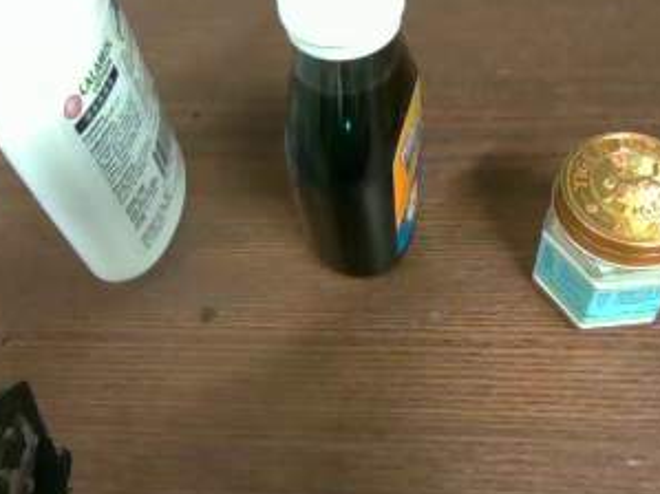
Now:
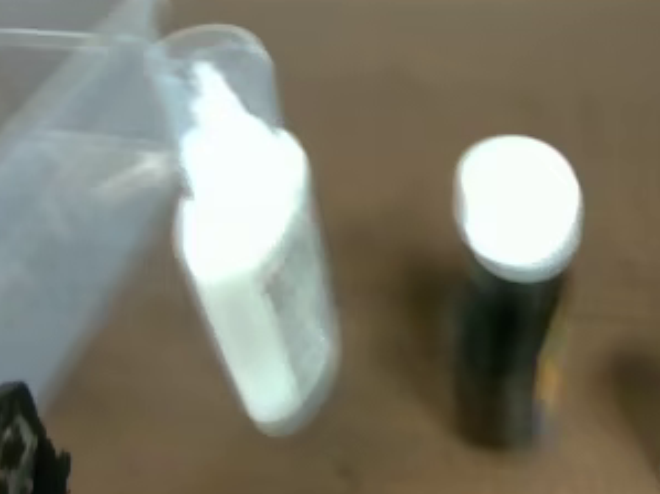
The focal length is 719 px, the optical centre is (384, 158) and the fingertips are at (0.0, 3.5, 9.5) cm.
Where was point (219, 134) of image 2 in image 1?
out of view
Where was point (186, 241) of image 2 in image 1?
out of view
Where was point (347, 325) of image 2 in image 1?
[195, 169]
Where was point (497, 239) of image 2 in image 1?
[317, 24]
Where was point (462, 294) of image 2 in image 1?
[294, 101]
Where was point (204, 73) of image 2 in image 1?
out of view
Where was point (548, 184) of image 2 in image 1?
out of view
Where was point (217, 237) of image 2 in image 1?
[4, 70]
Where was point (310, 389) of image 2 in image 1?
[159, 237]
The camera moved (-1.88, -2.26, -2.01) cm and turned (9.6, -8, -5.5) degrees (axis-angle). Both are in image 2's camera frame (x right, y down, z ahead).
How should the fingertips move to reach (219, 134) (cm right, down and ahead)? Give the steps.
Match in image 1: out of view, so can't triangulate
Estimated depth: about 19.4 cm
Right of the camera = (x - centre x) * depth / focal length = (219 - 384) * 19.4 / 719 = -4.5 cm
Down from the camera = (y - centre y) * depth / focal length = (134 - 158) * 19.4 / 719 = -0.6 cm
Offset = (right, down, depth) - fingertips = (-4.5, -0.6, 19.4) - (0.0, 3.5, 9.5) = (-4.5, -4.1, 9.9) cm
Would closing now pinch that exact spot? no
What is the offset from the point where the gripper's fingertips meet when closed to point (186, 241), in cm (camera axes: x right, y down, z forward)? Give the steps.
Match in image 1: out of view, so can't triangulate
Estimated depth: about 20.3 cm
Right of the camera = (x - centre x) * depth / focal length = (186 - 384) * 20.3 / 719 = -5.6 cm
Down from the camera = (y - centre y) * depth / focal length = (241 - 158) * 20.3 / 719 = 2.3 cm
Offset = (right, down, depth) - fingertips = (-5.6, 2.3, 20.3) - (0.0, 3.5, 9.5) = (-5.6, -1.2, 10.8) cm
Would closing now pinch that exact spot? no
